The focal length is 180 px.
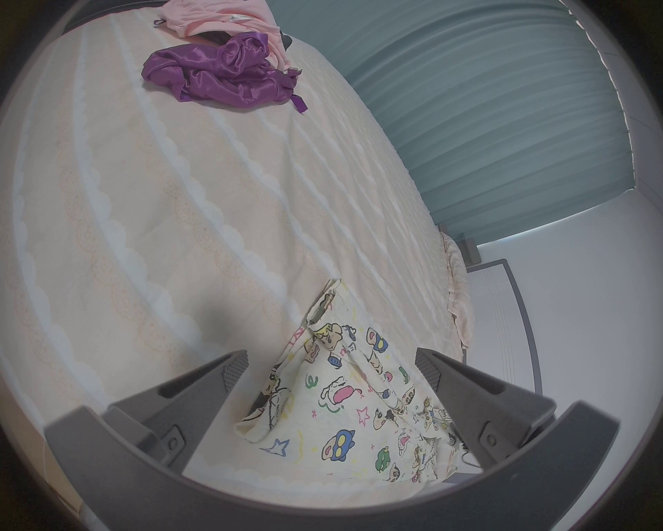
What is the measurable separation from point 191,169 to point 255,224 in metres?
0.082

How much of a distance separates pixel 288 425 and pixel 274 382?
39mm

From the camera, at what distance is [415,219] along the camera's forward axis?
2.244 feet

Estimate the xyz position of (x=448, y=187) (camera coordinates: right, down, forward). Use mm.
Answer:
(952, -627, 1208)

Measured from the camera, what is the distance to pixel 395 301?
0.338 metres

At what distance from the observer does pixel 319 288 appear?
0.669 feet

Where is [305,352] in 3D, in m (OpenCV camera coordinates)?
(-0.024, 0.083, 0.160)

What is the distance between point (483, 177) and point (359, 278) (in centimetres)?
154.7

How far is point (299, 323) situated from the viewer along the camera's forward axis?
0.566ft

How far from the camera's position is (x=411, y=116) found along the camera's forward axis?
97.6 cm

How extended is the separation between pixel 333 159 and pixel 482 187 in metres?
1.492

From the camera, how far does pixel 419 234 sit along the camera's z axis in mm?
649

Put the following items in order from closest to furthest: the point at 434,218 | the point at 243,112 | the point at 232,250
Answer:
the point at 232,250, the point at 243,112, the point at 434,218

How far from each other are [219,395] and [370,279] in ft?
0.857

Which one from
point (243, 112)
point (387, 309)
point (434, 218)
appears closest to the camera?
point (243, 112)

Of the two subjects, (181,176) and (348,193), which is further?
(348,193)

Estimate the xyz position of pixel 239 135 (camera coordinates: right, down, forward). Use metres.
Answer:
(-0.110, -0.157, 0.171)

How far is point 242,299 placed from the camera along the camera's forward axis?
138 mm

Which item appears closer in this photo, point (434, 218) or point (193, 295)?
point (193, 295)

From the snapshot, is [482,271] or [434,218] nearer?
[482,271]

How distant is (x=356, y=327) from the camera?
21.4 centimetres

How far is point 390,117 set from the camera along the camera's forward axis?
3.384 ft

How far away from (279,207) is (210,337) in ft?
0.473
